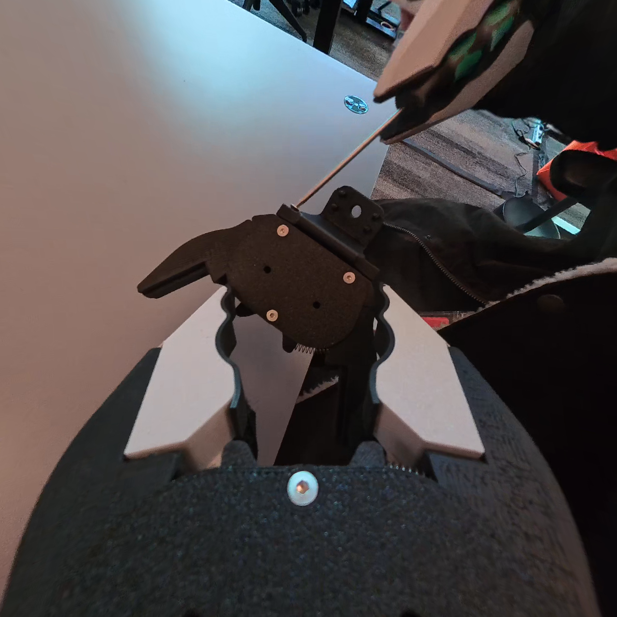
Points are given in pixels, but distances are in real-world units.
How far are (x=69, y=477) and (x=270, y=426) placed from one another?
0.15m

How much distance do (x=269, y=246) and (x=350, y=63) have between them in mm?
2188

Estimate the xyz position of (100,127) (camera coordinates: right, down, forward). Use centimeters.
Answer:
(-19.9, -17.3, 24.8)

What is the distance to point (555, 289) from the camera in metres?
0.17

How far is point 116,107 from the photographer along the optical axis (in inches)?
10.23

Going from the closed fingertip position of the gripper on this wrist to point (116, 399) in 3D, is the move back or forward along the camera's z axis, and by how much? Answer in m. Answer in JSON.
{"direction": "back", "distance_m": 0.082}

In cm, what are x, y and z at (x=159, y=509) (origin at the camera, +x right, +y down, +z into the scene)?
(-2.7, 3.6, 4.7)

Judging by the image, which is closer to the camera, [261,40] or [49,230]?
[49,230]

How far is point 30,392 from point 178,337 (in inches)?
6.19

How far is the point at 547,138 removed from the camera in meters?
1.99

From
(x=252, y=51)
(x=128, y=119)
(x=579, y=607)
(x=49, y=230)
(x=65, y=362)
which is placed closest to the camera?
(x=579, y=607)

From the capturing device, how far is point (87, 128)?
24.4cm

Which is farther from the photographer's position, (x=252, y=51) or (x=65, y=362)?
(x=252, y=51)

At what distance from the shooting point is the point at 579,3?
5.94 inches

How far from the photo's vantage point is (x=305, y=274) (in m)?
0.13

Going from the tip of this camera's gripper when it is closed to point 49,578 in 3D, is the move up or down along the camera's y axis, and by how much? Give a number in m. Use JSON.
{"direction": "down", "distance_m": 0.058}

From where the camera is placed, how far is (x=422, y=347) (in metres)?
0.09

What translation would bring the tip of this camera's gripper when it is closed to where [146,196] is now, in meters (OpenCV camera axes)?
(-0.146, -0.087, 0.082)

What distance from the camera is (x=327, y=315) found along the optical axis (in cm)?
12.7

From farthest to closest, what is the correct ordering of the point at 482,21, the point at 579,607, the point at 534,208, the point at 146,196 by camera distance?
the point at 534,208, the point at 146,196, the point at 482,21, the point at 579,607

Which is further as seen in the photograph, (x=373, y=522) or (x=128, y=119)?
(x=128, y=119)

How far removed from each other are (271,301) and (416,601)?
10.8 centimetres

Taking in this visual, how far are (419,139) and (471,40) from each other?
1.79 m

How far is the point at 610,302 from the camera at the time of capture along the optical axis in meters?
0.15

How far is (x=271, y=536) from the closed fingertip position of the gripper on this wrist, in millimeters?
121

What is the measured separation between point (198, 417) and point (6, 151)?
0.31 metres

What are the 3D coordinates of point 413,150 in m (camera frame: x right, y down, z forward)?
(0.614, -0.922, 1.510)
